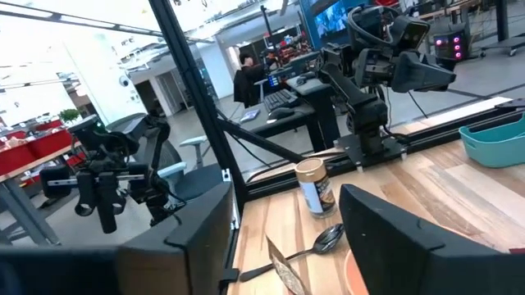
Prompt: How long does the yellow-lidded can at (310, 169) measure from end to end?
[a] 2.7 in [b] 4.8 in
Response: b

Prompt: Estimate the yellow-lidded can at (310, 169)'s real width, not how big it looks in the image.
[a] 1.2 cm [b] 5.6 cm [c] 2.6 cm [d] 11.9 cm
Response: b

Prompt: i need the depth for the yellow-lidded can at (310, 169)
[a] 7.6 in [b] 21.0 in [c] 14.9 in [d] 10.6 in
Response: b

